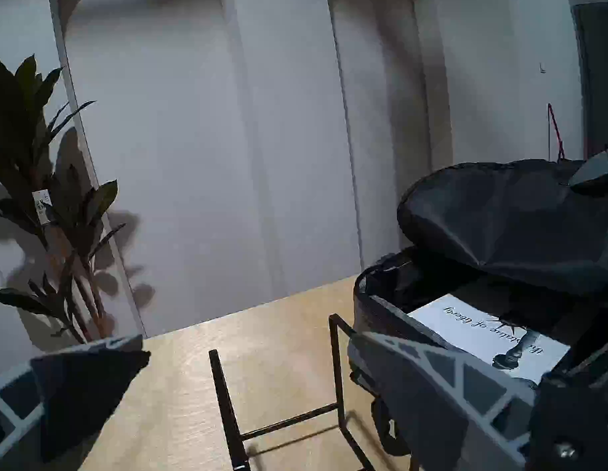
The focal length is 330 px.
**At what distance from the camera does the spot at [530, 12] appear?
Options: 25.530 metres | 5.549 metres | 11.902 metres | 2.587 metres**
2.587 metres

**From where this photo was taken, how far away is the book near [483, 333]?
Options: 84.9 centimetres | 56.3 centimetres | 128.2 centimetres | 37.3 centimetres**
37.3 centimetres

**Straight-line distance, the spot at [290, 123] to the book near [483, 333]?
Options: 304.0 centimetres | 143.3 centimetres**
143.3 centimetres

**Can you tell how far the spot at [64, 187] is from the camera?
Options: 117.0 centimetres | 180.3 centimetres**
117.0 centimetres

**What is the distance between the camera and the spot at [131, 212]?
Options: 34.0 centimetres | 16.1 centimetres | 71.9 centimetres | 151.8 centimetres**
151.8 centimetres

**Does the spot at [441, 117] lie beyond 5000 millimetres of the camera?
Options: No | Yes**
No

